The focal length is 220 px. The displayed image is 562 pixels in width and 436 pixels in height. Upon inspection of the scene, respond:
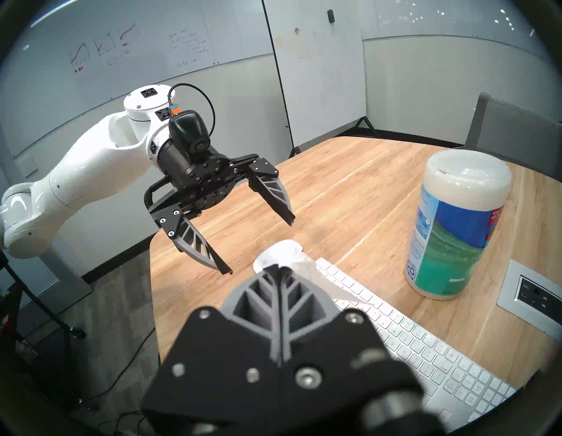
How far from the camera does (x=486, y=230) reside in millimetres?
213

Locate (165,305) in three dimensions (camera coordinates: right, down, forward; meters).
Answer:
(-0.237, 0.195, 0.421)

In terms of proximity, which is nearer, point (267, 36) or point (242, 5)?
point (242, 5)

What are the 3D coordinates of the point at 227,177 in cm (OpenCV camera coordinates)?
(-6.1, -4.4, 25.6)

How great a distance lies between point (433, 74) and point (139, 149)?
2.654m

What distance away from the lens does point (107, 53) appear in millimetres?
1093

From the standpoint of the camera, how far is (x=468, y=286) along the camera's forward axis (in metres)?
0.307

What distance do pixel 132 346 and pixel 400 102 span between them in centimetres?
326.0

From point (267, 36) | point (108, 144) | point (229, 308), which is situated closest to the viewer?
point (229, 308)

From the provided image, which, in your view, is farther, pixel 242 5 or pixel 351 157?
pixel 242 5

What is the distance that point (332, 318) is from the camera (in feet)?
0.237

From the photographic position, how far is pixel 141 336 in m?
1.168

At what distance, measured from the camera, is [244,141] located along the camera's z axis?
2.006m

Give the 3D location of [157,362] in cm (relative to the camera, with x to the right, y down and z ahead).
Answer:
(-66.5, 82.9, 102.4)

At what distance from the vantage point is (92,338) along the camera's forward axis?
3.880 ft

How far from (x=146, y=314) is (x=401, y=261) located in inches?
61.04

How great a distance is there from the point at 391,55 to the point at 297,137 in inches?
55.24

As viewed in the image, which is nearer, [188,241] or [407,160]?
[188,241]

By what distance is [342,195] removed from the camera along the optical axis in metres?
0.601

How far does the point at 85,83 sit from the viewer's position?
109.8cm

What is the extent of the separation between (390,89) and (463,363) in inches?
109.01

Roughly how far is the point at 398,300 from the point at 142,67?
6.198 ft

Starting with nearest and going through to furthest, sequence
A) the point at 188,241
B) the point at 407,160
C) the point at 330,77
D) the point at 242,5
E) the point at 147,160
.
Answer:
the point at 188,241 → the point at 147,160 → the point at 407,160 → the point at 242,5 → the point at 330,77
